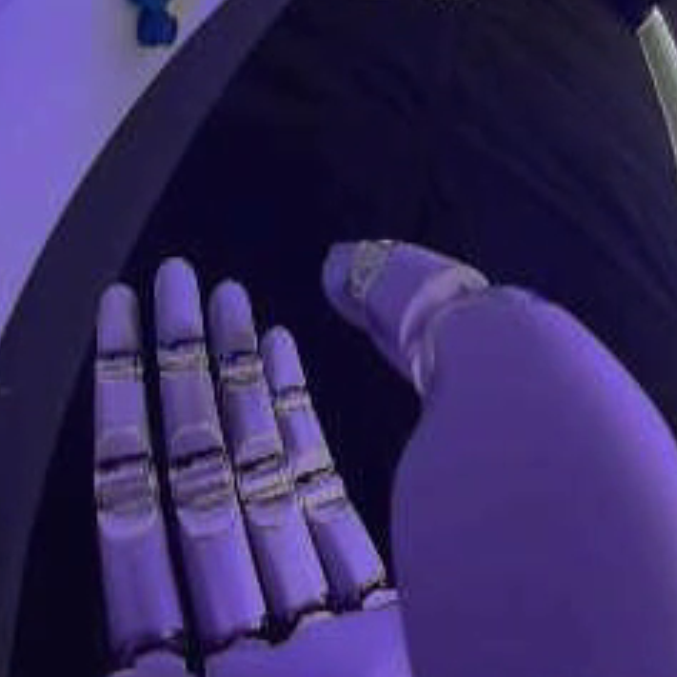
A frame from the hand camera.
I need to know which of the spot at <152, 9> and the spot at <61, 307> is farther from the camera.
The spot at <61, 307>

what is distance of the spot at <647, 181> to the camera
107.9 centimeters

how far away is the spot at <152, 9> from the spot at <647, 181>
154.4 centimeters

